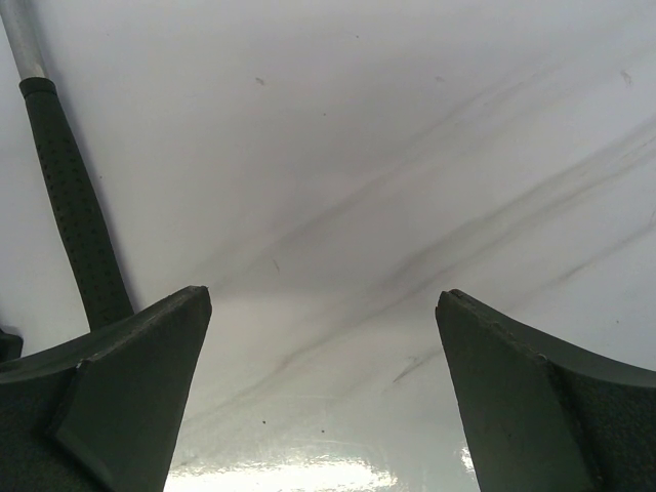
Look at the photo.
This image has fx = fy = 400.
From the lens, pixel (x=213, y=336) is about twenty centimetres away.
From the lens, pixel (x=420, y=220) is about nineteen centimetres away.
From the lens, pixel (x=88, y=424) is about eight centimetres away.
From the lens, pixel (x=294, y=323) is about nineteen centimetres away.
